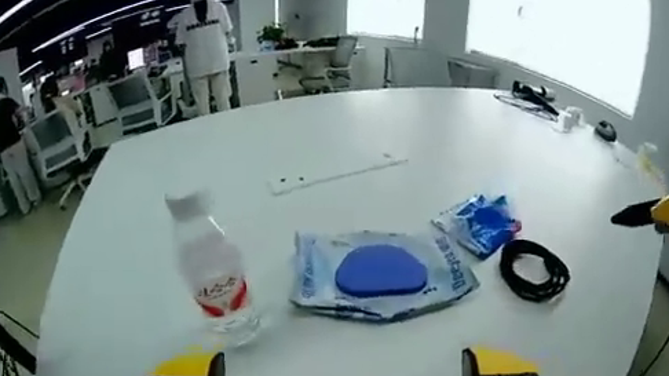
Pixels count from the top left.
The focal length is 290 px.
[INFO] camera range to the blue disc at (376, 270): 0.34 metres.
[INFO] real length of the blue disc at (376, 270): 0.11 metres.
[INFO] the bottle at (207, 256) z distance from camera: 0.20 metres.
